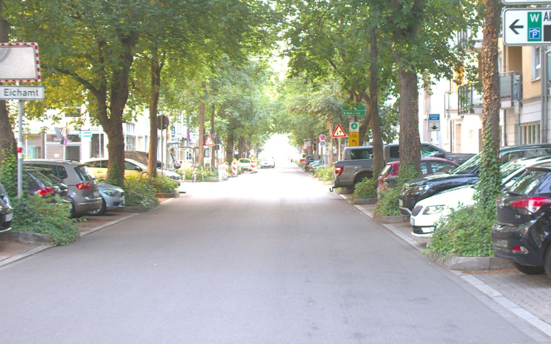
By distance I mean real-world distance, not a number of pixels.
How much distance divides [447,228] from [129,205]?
14.5 meters

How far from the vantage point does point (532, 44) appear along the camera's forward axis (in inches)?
599

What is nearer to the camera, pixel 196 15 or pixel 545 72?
pixel 196 15

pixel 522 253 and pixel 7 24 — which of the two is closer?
pixel 522 253

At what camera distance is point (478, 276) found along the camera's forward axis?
14946 mm

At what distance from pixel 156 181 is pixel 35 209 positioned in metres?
17.2

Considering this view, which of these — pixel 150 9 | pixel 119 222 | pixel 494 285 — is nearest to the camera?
pixel 494 285

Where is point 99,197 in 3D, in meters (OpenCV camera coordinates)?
(-4.52, 0.65, 28.85)

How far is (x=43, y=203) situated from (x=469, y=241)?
958 centimetres

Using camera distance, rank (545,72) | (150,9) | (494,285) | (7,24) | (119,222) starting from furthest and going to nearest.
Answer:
1. (545,72)
2. (150,9)
3. (119,222)
4. (7,24)
5. (494,285)

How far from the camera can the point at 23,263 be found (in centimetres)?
1751

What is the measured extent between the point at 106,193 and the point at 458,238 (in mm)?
15301

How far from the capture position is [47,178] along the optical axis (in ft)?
78.2

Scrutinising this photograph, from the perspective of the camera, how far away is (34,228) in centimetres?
2053

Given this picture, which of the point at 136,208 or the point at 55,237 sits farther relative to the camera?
the point at 136,208

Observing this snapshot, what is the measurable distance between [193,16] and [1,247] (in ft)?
38.9

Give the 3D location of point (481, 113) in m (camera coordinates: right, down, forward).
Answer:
(9.02, -2.55, 49.00)

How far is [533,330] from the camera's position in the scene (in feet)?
33.8

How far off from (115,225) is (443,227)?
36.6 ft

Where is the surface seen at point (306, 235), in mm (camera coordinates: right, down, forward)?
(616, 1271, 22522)

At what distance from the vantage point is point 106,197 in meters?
29.5

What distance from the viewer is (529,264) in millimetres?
13247

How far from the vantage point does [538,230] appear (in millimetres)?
13047
